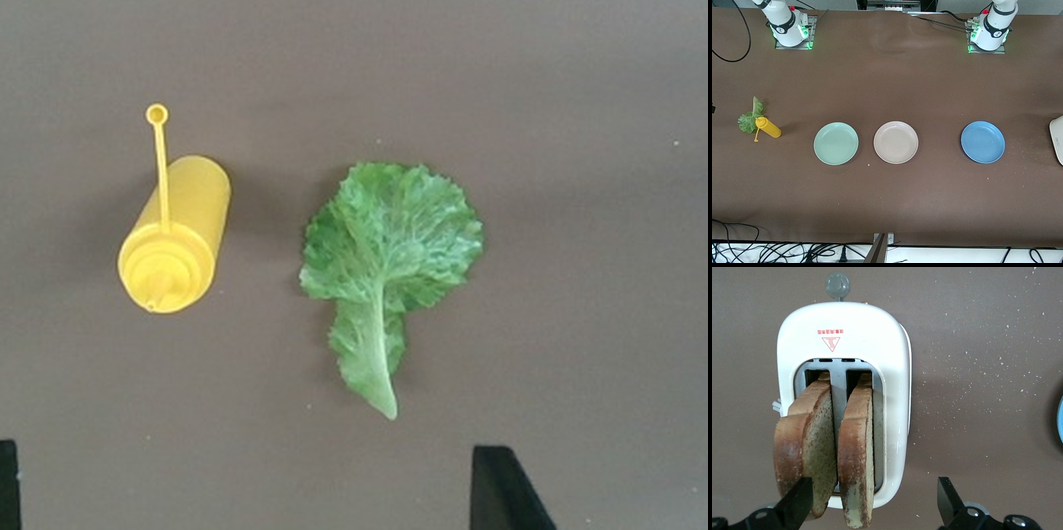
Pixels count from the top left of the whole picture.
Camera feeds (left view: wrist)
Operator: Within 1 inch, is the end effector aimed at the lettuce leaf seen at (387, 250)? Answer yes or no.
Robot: No.
